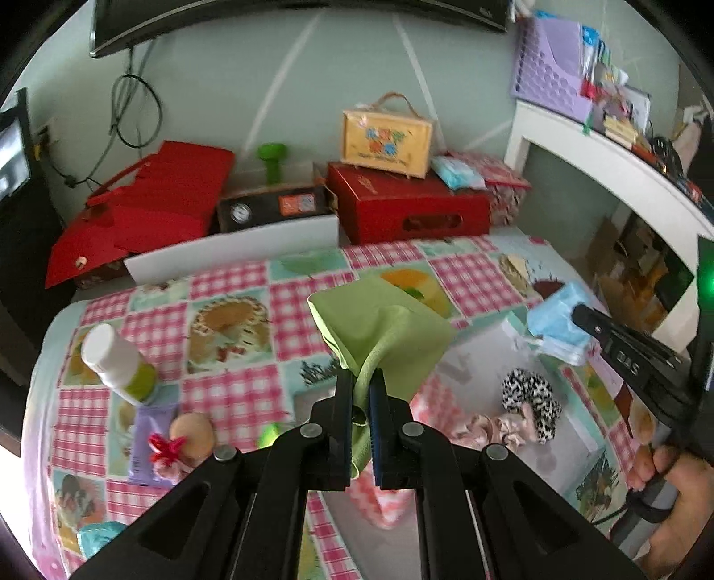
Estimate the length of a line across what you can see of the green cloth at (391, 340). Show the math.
Actual span ≈ 7.0 cm
Endpoints: (363, 278), (416, 392)
Apparent span = √((416 - 363)² + (392 - 278)²) = 126 px
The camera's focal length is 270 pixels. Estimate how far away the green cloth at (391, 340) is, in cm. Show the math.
Depth = focal length × actual span / apparent span = 270 × 7.0 / 126 = 15.0 cm
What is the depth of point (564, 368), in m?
0.296
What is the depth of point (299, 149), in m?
0.610
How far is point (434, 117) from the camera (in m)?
0.615
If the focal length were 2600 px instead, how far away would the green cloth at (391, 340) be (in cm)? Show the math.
Depth = focal length × actual span / apparent span = 2600 × 7.0 / 126 = 144.4 cm
